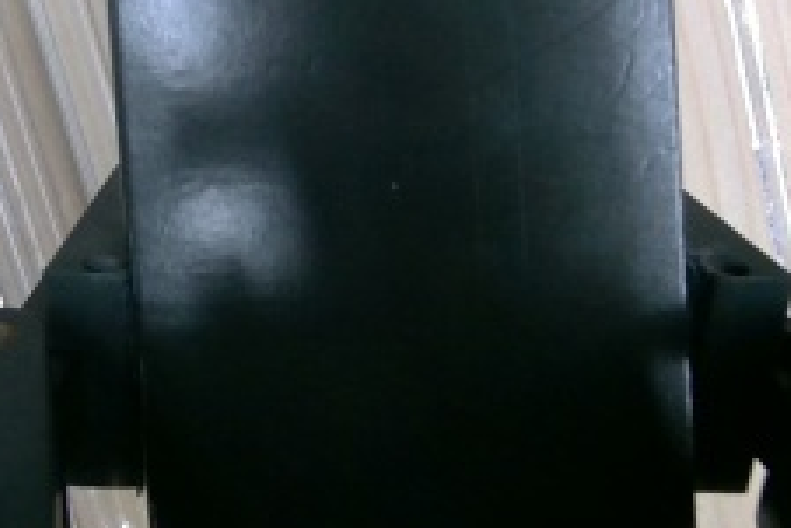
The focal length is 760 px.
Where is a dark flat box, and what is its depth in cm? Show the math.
Pixel: (393, 138)
Edges: (126, 169), (678, 137)
Size in the image = √((678 − 126)² + (169 − 137)²) = 553 px
True size ≈ 5.0 cm
Distance from the camera = focal length × true size / size in the image = 760 × 5.0 / 553 = 6.9 cm
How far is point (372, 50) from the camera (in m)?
0.068
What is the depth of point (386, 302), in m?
0.069
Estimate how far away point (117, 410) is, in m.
0.074
